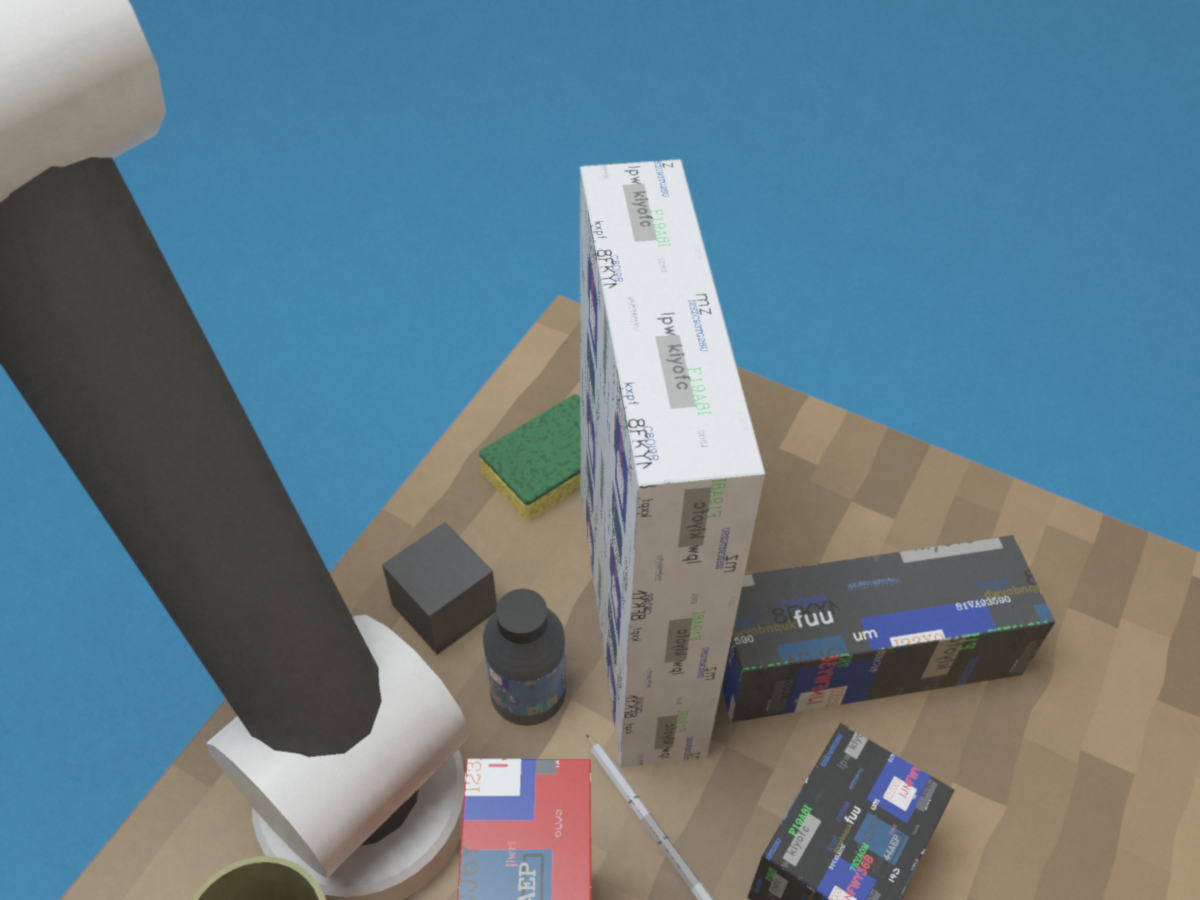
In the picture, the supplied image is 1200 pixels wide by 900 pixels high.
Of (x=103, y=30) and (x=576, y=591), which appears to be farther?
(x=576, y=591)

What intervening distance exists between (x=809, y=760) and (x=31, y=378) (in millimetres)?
506

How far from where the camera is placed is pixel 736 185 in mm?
2222

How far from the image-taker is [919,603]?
72.1 cm

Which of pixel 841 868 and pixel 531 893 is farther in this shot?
pixel 841 868

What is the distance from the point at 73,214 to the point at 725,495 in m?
0.28

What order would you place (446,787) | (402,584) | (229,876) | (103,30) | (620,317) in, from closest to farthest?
1. (103,30)
2. (620,317)
3. (229,876)
4. (446,787)
5. (402,584)

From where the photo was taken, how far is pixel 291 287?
2035mm

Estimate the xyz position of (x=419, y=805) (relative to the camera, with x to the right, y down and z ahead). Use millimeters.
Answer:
(-105, 206, 674)

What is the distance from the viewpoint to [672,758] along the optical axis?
0.72 meters

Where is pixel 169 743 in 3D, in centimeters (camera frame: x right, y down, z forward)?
(-55.9, 38.1, 150.9)

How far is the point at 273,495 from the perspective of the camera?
51.0 cm

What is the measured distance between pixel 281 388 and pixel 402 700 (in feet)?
4.49

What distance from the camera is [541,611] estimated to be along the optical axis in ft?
2.22

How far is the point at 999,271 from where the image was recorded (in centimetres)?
208.3

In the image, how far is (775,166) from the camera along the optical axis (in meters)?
2.26

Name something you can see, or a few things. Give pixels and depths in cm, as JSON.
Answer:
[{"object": "box", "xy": [660, 459], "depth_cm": 50.2}, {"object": "bottle", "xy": [525, 658], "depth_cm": 68.4}]

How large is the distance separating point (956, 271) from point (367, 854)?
1.71 m
